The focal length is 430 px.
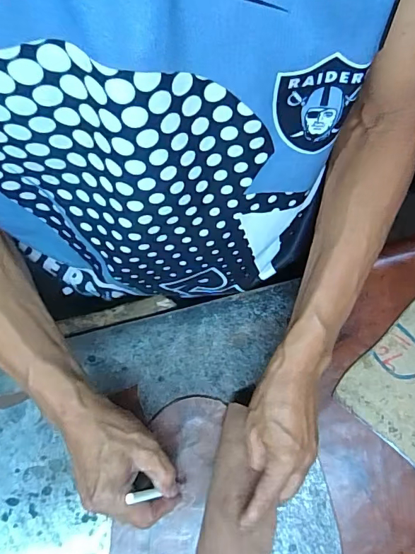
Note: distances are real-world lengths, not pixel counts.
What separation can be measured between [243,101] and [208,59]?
3.4 cm

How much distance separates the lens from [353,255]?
1.131 ft

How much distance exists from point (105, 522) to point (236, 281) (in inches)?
10.97

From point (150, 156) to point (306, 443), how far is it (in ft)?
0.87

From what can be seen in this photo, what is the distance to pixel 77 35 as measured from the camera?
0.627 ft

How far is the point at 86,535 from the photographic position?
446 millimetres

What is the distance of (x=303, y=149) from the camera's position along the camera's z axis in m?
0.28

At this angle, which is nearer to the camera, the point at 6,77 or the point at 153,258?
the point at 6,77

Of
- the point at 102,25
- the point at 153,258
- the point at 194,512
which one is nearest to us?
the point at 102,25

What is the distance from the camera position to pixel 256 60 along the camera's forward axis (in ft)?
0.70

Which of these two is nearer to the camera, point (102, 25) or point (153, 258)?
point (102, 25)

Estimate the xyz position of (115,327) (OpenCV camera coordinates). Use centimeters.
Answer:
(-9.6, 5.6, 48.4)

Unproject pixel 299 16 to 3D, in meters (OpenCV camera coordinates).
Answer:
(0.044, -0.121, 0.198)

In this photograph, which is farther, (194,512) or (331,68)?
(194,512)

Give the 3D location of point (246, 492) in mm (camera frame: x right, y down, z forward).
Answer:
(38, 199, 388)

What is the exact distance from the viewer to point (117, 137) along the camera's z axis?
0.762 feet

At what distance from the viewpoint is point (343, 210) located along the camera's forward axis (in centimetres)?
34.5

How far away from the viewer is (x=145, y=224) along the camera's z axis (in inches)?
11.77

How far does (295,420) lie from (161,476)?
13.3 centimetres

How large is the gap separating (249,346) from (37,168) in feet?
0.91

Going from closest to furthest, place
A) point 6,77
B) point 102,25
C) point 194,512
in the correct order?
point 102,25 → point 6,77 → point 194,512

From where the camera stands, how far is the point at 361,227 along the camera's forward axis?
13.35 inches
